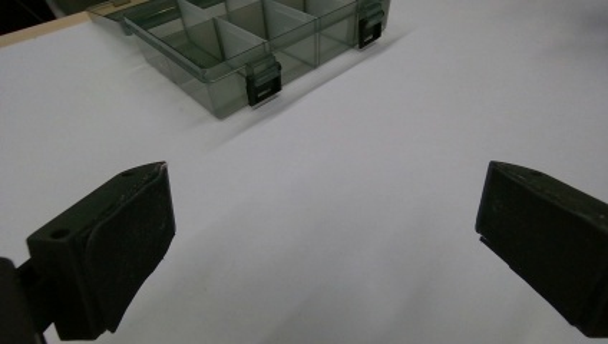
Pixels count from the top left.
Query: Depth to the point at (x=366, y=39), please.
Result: 27.2 cm.
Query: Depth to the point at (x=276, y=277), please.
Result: 14.4 cm.
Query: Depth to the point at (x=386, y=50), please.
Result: 27.7 cm.
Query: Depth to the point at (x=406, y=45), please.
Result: 28.4 cm.
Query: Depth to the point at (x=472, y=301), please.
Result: 13.3 cm.
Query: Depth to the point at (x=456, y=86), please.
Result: 23.7 cm.
